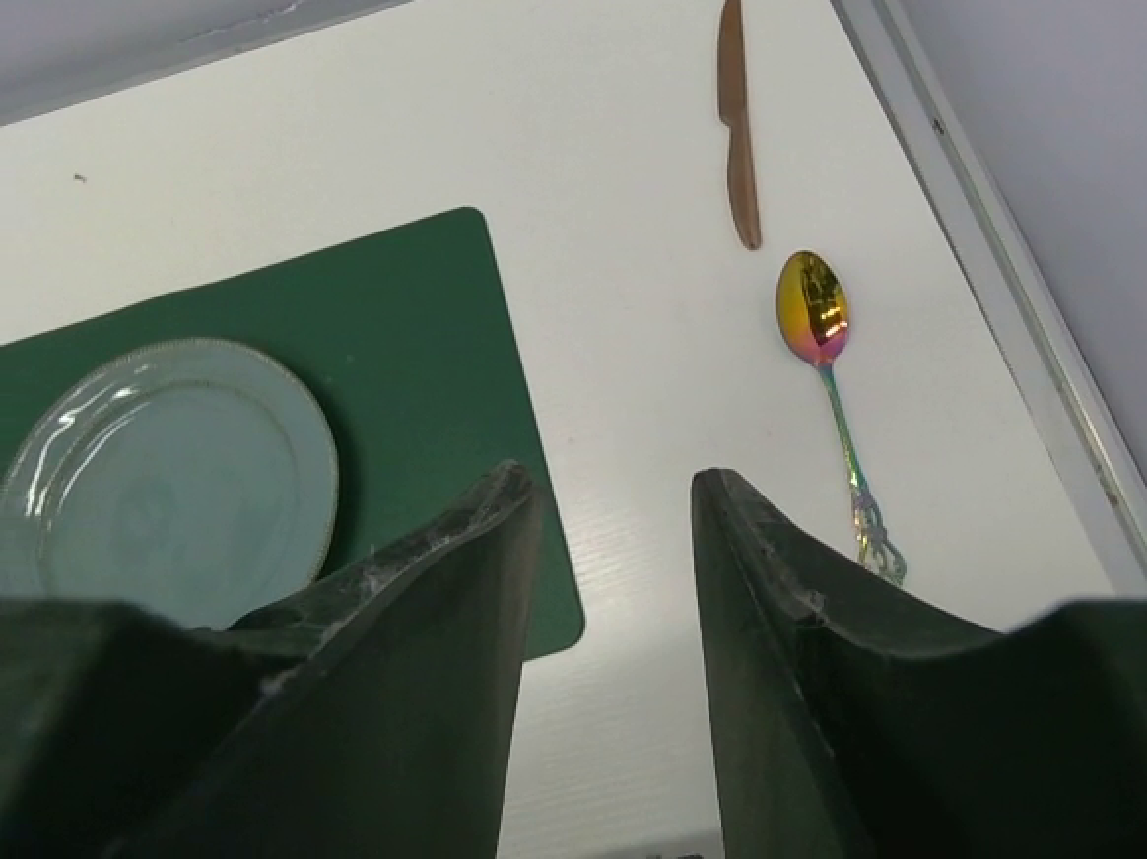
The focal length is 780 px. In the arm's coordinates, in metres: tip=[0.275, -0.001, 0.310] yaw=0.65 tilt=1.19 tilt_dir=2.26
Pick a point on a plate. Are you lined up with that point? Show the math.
Plate: at (172, 489)
Where the gripper would land if lowered vertically: (675, 581)
Offset right in the picture ≈ -0.315 m
Offset up in the picture ≈ 0.055 m
Picture right, in the arm's axes = (cos(yaw), sin(yaw)) = (cos(0.65), sin(0.65)) = (0.796, 0.605)
Picture up, in the arm's axes = (-sin(yaw), cos(yaw)) = (-0.605, 0.796)
Move = offset right · picture right + offset up · picture up = -0.315 · (0.796, 0.605) + 0.055 · (-0.605, 0.796) = (-0.284, -0.147) m
New position = tip + move = (0.275, -0.001) + (-0.284, -0.147) = (-0.009, -0.148) m
Distance to move = √((-0.284)² + (-0.147)²) = 0.320 m
Lined up (within 0.02 m)? 0.320 ≥ 0.02, so no
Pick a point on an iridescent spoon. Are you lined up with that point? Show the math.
Iridescent spoon: at (812, 308)
Where the gripper would land if lowered vertically: (675, 581)
Offset right in the picture ≈ 0.085 m
Offset up in the picture ≈ 0.156 m
Picture right, in the arm's axes = (cos(yaw), sin(yaw)) = (cos(0.65), sin(0.65)) = (0.796, 0.605)
Picture up, in the arm's axes = (-sin(yaw), cos(yaw)) = (-0.605, 0.796)
Move = offset right · picture right + offset up · picture up = 0.085 · (0.796, 0.605) + 0.156 · (-0.605, 0.796) = (-0.027, 0.176) m
New position = tip + move = (0.275, -0.001) + (-0.027, 0.176) = (0.248, 0.175) m
Distance to move = √((-0.027)² + 0.176²) = 0.178 m
Lined up (within 0.02 m)? 0.178 ≥ 0.02, so no
